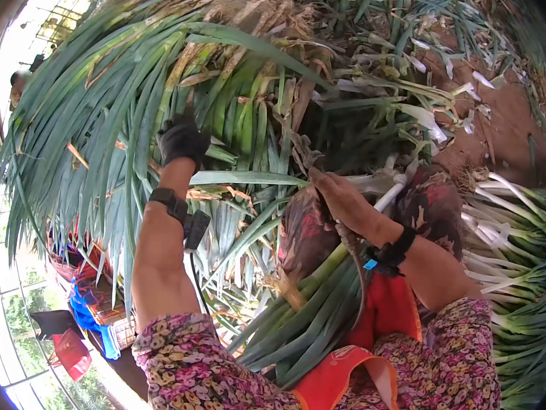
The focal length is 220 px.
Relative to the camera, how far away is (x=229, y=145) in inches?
19.42

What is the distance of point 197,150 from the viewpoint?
355 millimetres

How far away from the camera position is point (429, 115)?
54.5cm

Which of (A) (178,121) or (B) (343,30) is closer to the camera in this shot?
(A) (178,121)

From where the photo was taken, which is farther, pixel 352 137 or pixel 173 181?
pixel 352 137

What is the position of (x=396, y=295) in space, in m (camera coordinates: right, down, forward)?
(0.212, 0.156, 0.301)

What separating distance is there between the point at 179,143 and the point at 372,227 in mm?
337

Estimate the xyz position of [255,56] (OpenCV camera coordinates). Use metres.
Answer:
(-0.047, -0.386, 0.459)

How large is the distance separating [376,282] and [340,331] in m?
0.122

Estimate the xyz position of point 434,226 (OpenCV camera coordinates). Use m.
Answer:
(0.239, 0.032, 0.252)

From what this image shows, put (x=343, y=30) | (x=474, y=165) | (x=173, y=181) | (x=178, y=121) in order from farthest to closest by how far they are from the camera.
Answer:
1. (x=343, y=30)
2. (x=474, y=165)
3. (x=178, y=121)
4. (x=173, y=181)

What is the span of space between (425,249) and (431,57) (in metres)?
0.906

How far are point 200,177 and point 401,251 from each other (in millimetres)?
423

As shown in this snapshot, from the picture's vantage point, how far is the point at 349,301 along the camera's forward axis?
330mm

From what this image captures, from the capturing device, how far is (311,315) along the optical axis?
1.033ft

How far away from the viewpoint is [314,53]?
0.515m

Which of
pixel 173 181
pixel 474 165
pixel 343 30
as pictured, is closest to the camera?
pixel 173 181

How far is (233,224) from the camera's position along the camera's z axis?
550 mm

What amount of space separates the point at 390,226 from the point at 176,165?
328 mm

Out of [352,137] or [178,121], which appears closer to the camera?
[178,121]

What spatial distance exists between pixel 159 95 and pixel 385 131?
0.663 metres

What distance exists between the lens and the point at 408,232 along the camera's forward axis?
24.7 centimetres

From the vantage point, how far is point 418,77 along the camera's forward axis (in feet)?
1.933
